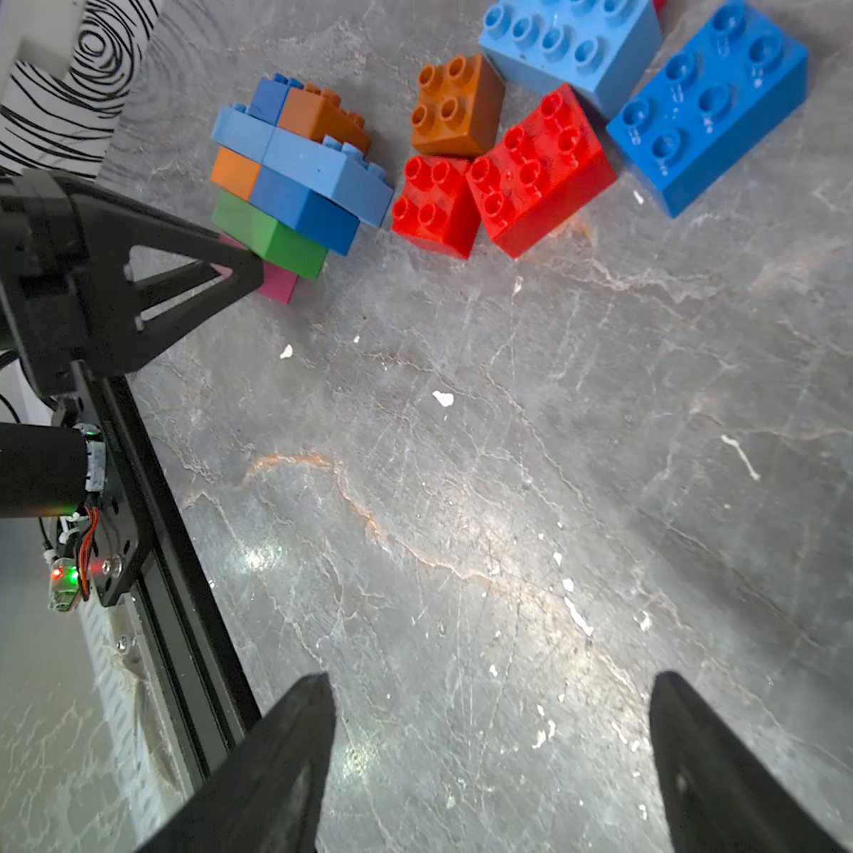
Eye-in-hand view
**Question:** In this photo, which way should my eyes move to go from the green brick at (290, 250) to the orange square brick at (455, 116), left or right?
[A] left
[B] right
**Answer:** B

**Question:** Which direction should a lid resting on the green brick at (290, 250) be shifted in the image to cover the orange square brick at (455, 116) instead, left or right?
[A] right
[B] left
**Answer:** A

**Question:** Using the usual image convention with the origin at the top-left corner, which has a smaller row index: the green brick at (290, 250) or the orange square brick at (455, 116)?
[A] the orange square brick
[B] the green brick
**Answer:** A

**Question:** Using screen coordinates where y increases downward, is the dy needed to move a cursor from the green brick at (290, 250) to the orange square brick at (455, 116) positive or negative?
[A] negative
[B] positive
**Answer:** A

